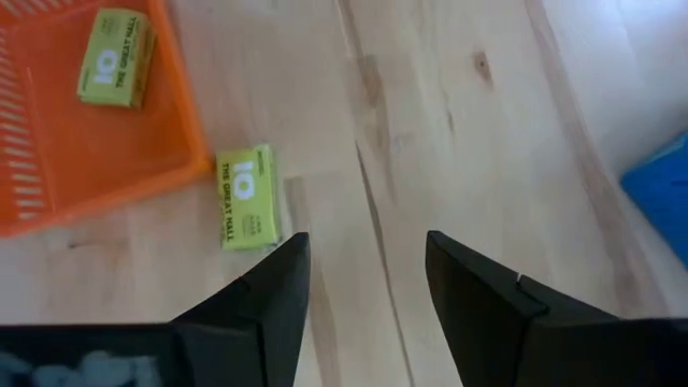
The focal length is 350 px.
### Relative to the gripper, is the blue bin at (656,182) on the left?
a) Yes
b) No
b

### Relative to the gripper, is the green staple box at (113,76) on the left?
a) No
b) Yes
b

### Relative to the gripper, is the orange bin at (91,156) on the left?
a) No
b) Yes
b

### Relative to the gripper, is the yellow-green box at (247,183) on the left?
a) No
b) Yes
b

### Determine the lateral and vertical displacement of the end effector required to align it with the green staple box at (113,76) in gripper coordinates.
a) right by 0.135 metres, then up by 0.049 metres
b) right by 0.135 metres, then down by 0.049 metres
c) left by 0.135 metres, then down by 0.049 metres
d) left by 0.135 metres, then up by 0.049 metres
d

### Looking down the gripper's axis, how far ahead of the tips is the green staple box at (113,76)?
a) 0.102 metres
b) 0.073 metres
a

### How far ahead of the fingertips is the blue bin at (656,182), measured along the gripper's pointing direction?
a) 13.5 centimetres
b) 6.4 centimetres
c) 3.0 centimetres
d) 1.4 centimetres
b

